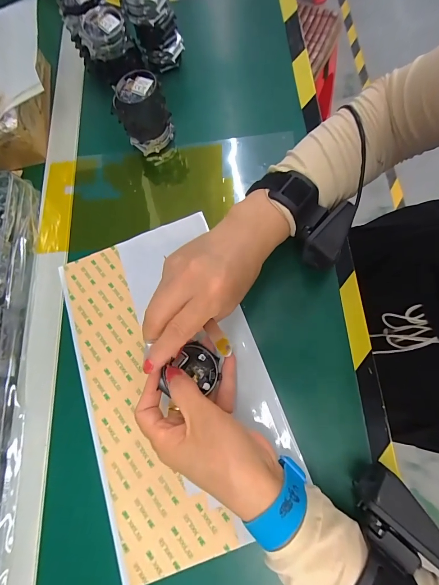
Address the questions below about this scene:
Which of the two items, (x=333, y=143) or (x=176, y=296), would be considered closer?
(x=176, y=296)

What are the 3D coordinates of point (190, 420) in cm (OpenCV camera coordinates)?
(-1.9, 8.6, 20.9)

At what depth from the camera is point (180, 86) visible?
44.8cm

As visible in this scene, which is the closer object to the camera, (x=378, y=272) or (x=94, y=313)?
(x=94, y=313)

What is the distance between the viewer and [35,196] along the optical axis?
14.53 inches

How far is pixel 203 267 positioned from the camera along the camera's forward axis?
8.36 inches

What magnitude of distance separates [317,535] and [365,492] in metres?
0.05

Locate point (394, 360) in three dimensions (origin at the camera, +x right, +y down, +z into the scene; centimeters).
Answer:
(21.8, 8.5, 38.4)

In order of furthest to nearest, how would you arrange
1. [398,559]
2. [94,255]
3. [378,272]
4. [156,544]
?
[378,272], [94,255], [156,544], [398,559]

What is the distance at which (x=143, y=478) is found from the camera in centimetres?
27.0

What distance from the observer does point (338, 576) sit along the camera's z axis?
18.0cm

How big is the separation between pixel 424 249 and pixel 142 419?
374 mm

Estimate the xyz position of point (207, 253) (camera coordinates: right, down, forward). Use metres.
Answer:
(-0.009, -0.028, 0.225)

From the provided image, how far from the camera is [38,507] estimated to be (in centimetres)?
27.8

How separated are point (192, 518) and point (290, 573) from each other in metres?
0.10

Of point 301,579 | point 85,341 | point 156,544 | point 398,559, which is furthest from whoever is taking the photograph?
point 85,341

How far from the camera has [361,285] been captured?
422mm

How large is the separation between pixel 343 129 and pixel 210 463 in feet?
0.95

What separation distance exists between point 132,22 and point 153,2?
0.04m

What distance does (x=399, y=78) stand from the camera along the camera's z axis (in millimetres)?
265

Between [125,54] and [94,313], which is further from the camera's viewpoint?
[125,54]

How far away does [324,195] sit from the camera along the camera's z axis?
279 millimetres

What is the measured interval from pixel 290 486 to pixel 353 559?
0.05m
